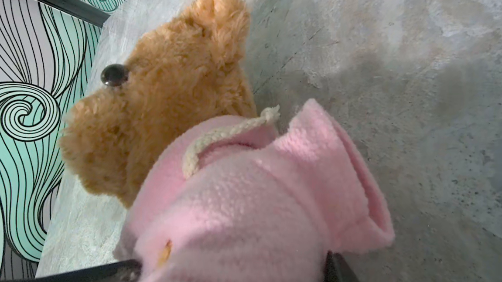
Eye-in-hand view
the teddy bear at (179, 82) distance from fingertips:
4.2 inches.
move to the pink garment at (278, 200) in tool frame:
0.2 inches to the right, 1.0 inches up, 0.1 inches forward.
